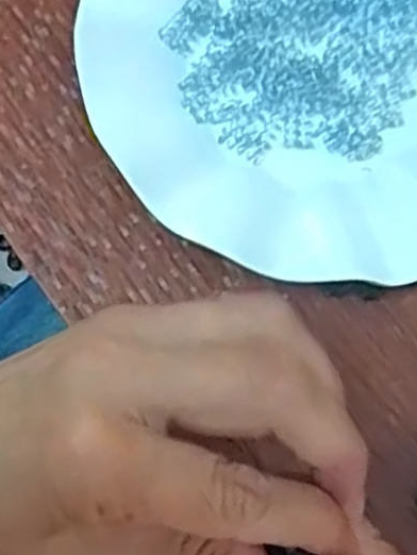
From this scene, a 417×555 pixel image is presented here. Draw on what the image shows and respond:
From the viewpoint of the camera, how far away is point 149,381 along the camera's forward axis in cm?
18.6

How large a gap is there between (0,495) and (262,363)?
0.253 ft

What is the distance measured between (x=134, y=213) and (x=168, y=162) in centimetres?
2.7

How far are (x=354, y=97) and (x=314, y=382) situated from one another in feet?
0.53

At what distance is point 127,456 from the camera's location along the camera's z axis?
0.18 m

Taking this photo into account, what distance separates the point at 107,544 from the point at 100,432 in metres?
0.04

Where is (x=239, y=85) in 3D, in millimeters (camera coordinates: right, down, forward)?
(12, -76, 314)

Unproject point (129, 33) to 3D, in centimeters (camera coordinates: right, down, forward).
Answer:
(-3.2, -9.6, 30.5)

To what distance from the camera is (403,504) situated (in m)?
0.29

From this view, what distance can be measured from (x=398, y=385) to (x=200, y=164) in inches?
4.57

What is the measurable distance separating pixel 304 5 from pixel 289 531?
217 millimetres

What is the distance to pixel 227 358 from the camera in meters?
0.19

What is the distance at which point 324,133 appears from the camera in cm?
31.6

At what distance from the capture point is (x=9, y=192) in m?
0.30

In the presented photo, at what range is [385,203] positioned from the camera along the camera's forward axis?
306 mm

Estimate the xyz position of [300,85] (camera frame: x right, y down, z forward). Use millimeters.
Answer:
(36, -77, 317)

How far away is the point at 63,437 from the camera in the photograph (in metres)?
0.18

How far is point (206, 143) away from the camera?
30.8cm
